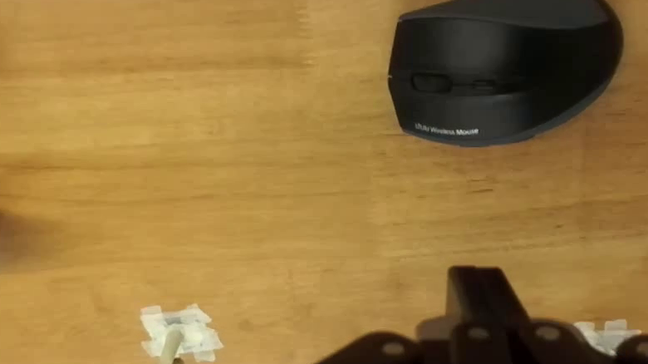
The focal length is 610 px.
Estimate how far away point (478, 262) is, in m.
0.34
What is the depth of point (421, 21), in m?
0.26
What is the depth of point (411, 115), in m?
0.28
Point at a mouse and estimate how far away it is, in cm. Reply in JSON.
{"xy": [505, 56], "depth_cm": 25.4}
